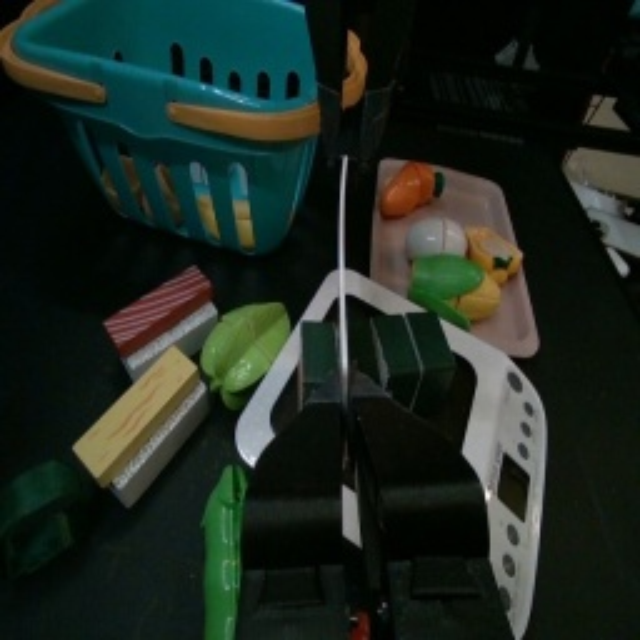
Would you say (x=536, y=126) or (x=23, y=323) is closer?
(x=23, y=323)

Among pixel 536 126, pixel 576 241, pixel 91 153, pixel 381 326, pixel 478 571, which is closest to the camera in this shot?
pixel 478 571

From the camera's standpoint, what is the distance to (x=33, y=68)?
10.67 inches

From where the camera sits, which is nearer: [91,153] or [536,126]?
[91,153]

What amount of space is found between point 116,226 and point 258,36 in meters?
0.205

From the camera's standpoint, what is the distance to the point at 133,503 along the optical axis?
0.245 metres

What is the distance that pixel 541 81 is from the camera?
706 mm

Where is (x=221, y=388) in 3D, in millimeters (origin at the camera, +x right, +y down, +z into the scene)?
(-68, 34, 268)

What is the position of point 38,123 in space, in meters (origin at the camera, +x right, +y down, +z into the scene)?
(-0.343, -0.182, 0.472)

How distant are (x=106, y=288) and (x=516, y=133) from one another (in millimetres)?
581

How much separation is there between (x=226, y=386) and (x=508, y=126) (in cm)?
54.2

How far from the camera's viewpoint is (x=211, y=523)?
0.671 ft

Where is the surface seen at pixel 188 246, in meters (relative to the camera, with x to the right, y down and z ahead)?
(-0.129, -0.056, 0.382)

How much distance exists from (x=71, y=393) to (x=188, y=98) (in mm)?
179

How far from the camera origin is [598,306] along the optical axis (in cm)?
39.9

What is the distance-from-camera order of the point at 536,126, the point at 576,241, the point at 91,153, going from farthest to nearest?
the point at 536,126
the point at 576,241
the point at 91,153

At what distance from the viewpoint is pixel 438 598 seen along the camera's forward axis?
7.0 centimetres

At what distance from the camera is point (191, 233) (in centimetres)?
37.1

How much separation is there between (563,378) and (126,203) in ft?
1.359

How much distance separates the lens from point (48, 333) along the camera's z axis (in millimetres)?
309

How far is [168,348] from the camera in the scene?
28.2 centimetres

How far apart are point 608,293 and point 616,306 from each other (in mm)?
14

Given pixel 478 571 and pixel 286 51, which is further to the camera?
pixel 286 51
